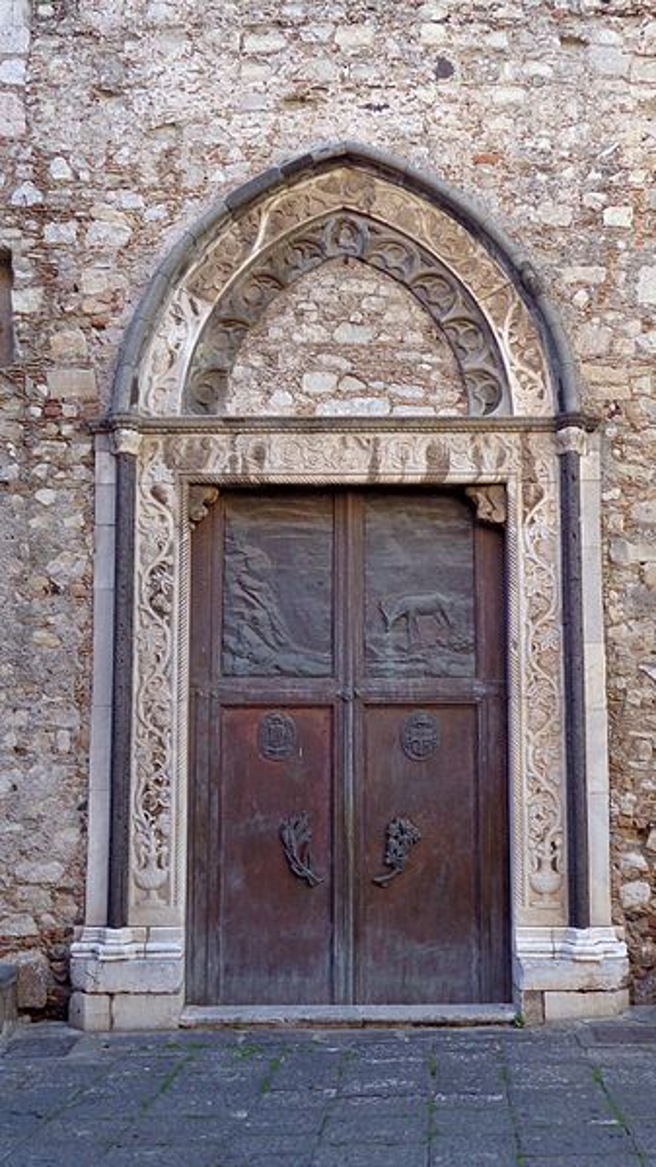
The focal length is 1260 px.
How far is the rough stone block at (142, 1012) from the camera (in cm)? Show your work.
Endpoints: (110, 1013), (182, 1009)
Real span ≈ 31.2 cm
Apparent span = sqrt((182 - 110)^2 + (1013 - 1009)^2) = 72 px
Depth = focal length * real span / apparent span = 1260 * 31.2 / 72 = 546.0 cm
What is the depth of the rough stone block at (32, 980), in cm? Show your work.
Endpoints: (26, 950), (38, 1011)
Real span ≈ 27.6 cm
Apparent span = sqrt((38 - 26)^2 + (1011 - 950)^2) = 62 px
Depth = focal length * real span / apparent span = 1260 * 27.6 / 62 = 560.9 cm
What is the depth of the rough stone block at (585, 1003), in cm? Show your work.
Endpoints: (543, 1007), (629, 1003)
Real span ≈ 37.1 cm
Apparent span = sqrt((629 - 543)^2 + (1007 - 1003)^2) = 86 px
Depth = focal length * real span / apparent span = 1260 * 37.1 / 86 = 543.6 cm
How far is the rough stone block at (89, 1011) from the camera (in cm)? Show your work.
Endpoints: (68, 1011), (110, 1011)
Real span ≈ 18.2 cm
Apparent span = 110 - 68 = 42 px
Depth = focal length * real span / apparent span = 1260 * 18.2 / 42 = 546.0 cm
